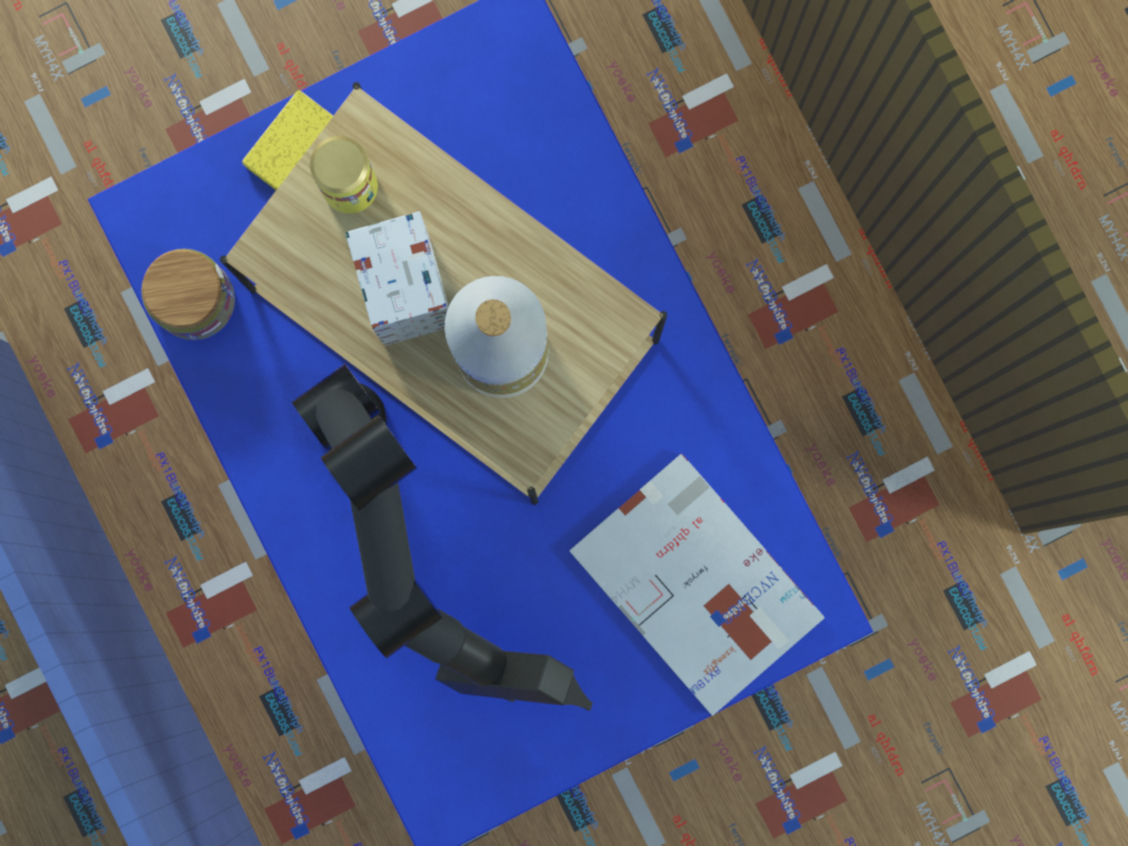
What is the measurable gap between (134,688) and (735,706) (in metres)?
0.780

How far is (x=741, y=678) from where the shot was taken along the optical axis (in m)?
2.875

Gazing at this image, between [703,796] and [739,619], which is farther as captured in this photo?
[703,796]

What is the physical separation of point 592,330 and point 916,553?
0.967m

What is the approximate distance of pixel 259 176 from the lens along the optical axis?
2896 mm

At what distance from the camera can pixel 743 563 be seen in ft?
9.460

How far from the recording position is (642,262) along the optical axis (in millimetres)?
2917

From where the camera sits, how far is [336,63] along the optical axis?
3545 millimetres

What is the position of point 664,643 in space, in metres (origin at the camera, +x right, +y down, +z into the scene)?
(0.103, 0.226, 2.878)

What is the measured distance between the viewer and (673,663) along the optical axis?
2.876 metres

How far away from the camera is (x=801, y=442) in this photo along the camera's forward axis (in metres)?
3.510

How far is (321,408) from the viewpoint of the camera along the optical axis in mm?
2662

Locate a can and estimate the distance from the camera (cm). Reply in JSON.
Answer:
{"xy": [344, 174], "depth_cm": 253.8}

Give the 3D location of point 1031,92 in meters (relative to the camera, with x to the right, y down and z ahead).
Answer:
(0.591, -0.417, 3.540)

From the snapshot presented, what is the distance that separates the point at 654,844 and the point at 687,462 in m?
0.759

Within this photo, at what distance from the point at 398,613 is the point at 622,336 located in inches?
13.77

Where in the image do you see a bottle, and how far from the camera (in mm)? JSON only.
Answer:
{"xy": [497, 336], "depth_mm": 2366}

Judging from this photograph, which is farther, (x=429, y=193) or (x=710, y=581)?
(x=710, y=581)

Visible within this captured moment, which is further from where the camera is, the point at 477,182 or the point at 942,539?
the point at 942,539
